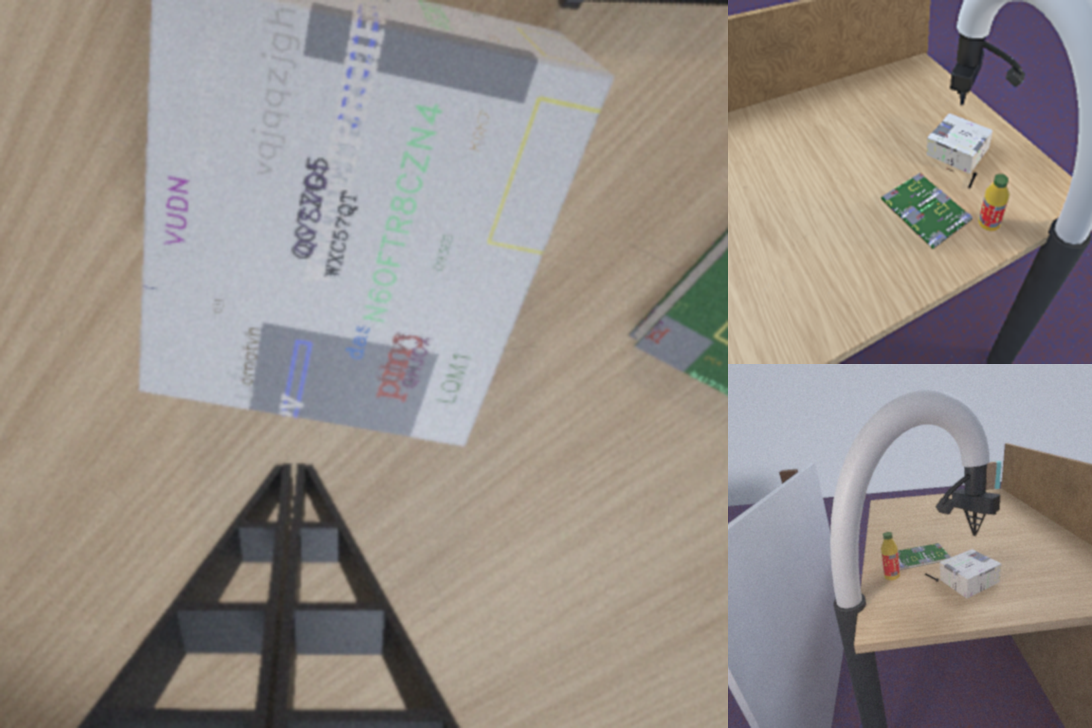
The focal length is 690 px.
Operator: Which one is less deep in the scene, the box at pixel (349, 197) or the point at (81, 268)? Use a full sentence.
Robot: The nearer to the camera, of the box at pixel (349, 197) and the point at (81, 268), is the box at pixel (349, 197).
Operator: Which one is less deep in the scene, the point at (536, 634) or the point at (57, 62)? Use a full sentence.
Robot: The nearer to the camera, of the point at (536, 634) and the point at (57, 62), is the point at (57, 62).
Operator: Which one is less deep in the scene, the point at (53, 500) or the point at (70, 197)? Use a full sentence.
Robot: The nearer to the camera, of the point at (53, 500) and the point at (70, 197), is the point at (70, 197).
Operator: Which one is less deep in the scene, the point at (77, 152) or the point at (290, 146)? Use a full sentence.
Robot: The nearer to the camera, of the point at (77, 152) and the point at (290, 146), is the point at (290, 146).
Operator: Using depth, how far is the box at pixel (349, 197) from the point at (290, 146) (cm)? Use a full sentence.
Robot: The point at (290, 146) lies at a distance from the box at pixel (349, 197) of about 2.2 cm.
